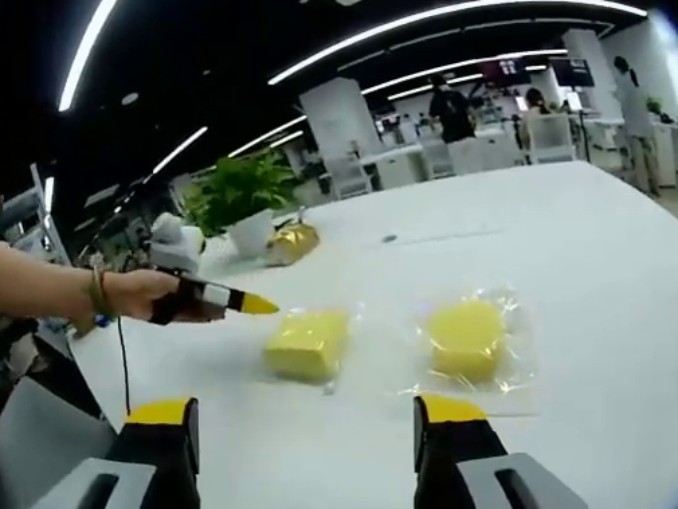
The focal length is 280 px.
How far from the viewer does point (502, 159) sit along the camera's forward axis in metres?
2.576

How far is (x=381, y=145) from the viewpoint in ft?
17.539

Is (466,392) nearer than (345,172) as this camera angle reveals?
Yes

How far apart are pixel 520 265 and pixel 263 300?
37.2cm

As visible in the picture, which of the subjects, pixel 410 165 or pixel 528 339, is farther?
pixel 410 165

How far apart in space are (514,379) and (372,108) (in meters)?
5.912

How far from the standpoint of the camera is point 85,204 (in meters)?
3.741

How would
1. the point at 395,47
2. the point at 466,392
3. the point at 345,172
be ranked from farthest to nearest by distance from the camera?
the point at 395,47 → the point at 345,172 → the point at 466,392

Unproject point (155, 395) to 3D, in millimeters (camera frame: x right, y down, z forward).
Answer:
(-285, 220, 335)

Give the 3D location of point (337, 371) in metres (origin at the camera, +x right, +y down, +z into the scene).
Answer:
(0.001, 0.130, 0.298)

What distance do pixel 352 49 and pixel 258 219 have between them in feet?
15.829

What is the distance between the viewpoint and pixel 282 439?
22.4 cm

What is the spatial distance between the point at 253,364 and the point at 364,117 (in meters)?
5.662

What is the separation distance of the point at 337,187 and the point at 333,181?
96mm

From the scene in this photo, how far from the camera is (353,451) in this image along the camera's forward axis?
19.4cm

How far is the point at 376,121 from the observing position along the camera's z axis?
207.20 inches

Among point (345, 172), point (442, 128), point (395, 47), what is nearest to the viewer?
point (442, 128)

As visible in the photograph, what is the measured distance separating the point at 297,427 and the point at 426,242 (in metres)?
0.427

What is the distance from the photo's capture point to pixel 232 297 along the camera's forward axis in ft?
1.135

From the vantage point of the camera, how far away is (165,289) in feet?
0.998

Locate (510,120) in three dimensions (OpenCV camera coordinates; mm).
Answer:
(2027, -1575, 2583)

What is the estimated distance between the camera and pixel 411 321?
0.340 meters

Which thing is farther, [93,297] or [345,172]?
[345,172]
